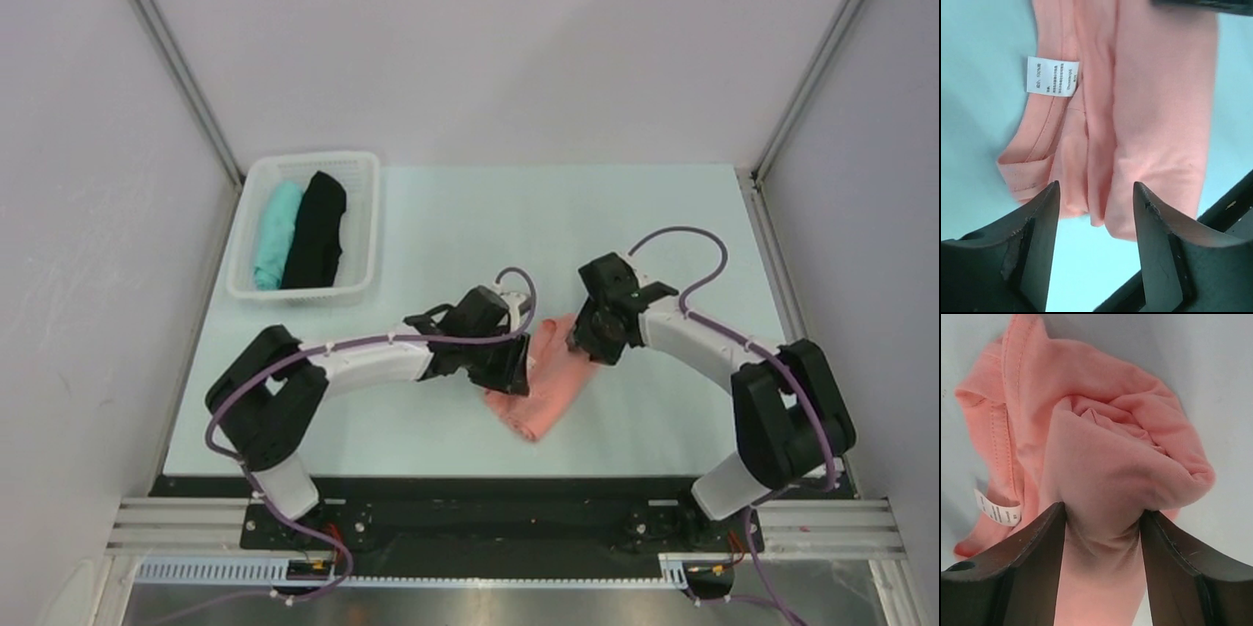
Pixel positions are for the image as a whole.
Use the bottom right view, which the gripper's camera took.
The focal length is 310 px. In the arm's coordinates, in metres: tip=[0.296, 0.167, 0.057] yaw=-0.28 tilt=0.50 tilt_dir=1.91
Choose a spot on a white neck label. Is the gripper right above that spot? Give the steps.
White neck label: pixel (998, 511)
Going straight down, the gripper lands at: (1102, 509)
Offset right in the image ≈ -0.090 m
Offset up in the image ≈ -0.041 m
Image right, in the arm's axes = (cos(yaw), sin(yaw)) = (cos(-0.28), sin(-0.28)) = (0.961, -0.276)
Image up, in the arm's axes = (-sin(yaw), cos(yaw)) = (0.276, 0.961)
Move = offset right × image right + offset up × image up = -0.090 × (0.961, -0.276) + (-0.041) × (0.276, 0.961) = (-0.098, -0.015) m
New position = tip + move = (0.296, 0.167) + (-0.098, -0.015) = (0.198, 0.152) m
Length of the move = √((-0.098)² + (-0.015)²) = 0.099 m
Lined up (within 0.02 m)? 0.099 ≥ 0.02, so no
